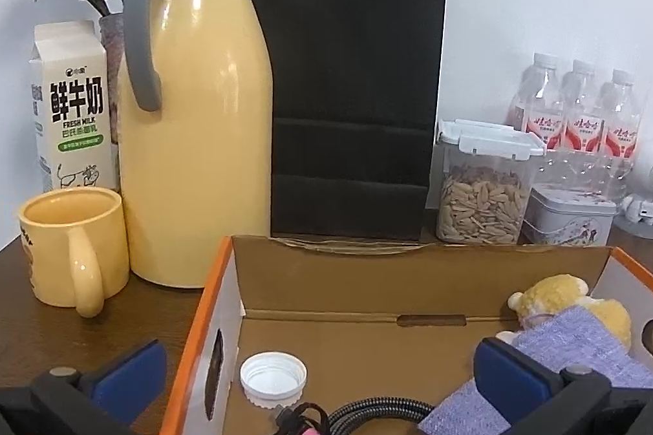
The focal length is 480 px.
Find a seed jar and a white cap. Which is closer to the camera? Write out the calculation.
Seed jar: at (483, 192), depth ≈ 50.5 cm
White cap: at (273, 377), depth ≈ 28.9 cm
Comparison: 28.9 < 50.5
Answer: white cap
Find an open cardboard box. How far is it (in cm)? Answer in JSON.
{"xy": [428, 283], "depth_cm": 37.0}
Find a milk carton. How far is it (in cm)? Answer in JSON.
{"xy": [74, 115], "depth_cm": 43.8}
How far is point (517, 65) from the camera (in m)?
0.582
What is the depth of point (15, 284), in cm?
38.8
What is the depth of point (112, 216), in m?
0.371
